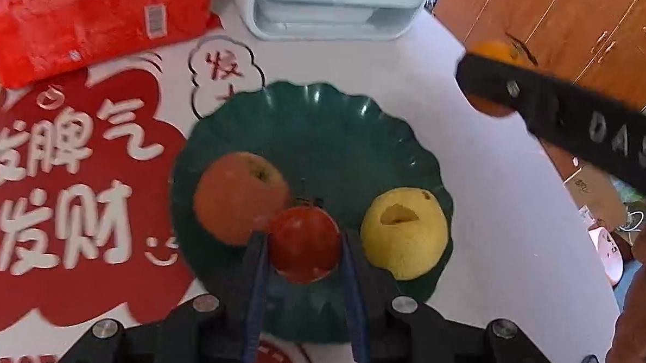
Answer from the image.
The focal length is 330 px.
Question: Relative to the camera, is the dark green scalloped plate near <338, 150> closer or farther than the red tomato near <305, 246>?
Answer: farther

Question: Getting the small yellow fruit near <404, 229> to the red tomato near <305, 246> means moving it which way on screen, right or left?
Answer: left

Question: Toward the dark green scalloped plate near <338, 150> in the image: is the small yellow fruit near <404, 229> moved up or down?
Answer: up

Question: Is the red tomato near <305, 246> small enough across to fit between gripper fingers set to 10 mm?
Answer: no

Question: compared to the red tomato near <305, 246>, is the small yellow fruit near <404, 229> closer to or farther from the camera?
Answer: farther

